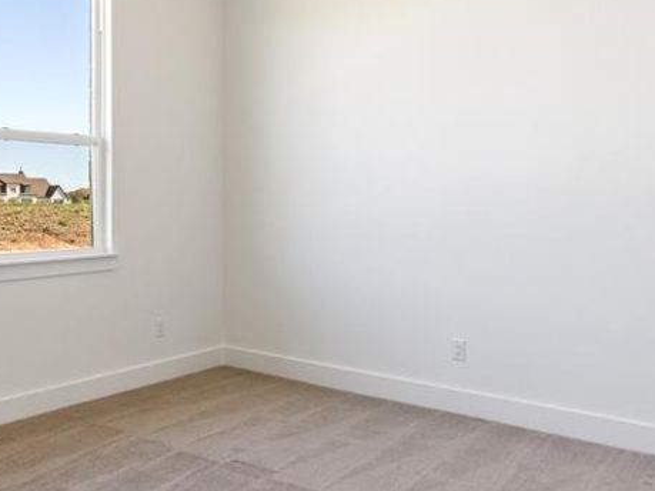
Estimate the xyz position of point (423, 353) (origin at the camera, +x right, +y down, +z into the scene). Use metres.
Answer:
(0.52, 0.60, 4.35)

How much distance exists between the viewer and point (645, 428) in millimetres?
3698

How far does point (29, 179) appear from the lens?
12.9 feet

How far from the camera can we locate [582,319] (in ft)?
12.6

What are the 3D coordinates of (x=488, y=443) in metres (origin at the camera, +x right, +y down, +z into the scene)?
(0.75, 0.94, 3.76)

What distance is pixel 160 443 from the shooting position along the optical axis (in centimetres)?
352

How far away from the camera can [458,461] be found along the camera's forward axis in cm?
348

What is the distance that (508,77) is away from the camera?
3.99m

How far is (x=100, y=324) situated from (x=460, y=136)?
236cm

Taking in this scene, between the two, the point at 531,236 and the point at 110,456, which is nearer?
the point at 110,456

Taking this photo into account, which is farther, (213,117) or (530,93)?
(213,117)

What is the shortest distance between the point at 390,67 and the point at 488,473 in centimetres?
228

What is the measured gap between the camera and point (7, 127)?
3.76 meters

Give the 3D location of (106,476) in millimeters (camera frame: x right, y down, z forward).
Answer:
(-954, 983, 3087)

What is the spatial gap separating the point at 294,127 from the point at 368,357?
154 centimetres

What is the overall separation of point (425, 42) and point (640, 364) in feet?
6.53

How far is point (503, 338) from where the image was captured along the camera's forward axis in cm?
409

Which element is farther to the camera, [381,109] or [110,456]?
[381,109]

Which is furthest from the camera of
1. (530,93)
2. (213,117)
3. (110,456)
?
(213,117)

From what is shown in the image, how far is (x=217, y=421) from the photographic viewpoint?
154 inches

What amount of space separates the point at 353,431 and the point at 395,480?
2.10ft

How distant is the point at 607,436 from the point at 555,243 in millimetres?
938

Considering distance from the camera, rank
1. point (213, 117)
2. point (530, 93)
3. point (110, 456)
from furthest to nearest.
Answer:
1. point (213, 117)
2. point (530, 93)
3. point (110, 456)
